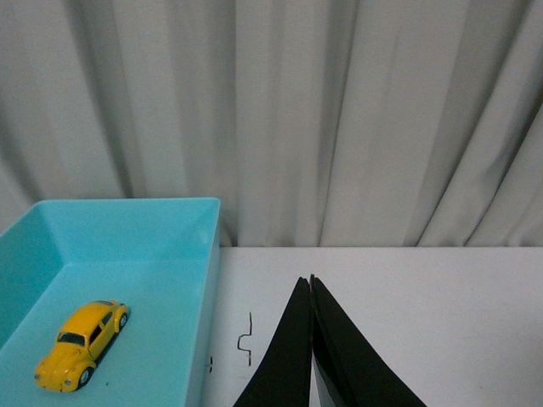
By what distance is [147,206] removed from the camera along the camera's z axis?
0.45m

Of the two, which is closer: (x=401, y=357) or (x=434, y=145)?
(x=401, y=357)

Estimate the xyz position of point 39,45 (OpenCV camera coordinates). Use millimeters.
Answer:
(-238, -162, 350)

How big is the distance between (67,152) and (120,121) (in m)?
0.07

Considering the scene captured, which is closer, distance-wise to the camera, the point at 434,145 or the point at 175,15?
the point at 175,15

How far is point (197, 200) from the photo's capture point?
0.45 metres

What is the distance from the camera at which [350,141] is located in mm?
422

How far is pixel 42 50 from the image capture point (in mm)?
352

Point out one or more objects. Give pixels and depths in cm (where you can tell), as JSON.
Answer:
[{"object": "yellow beetle toy", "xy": [80, 344], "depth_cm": 32.5}, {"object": "turquoise bin", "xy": [182, 221]}]

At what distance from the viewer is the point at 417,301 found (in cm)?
44.2

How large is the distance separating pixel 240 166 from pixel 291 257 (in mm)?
160

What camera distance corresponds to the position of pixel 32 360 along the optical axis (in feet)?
1.17

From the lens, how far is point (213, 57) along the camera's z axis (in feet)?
1.25

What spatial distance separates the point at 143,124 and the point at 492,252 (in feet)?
1.78

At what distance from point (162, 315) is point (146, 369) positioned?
0.237ft

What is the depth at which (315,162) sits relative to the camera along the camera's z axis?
0.45 m

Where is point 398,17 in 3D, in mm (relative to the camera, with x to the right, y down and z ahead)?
(128, -188, 344)

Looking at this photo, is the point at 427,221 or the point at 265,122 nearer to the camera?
the point at 265,122
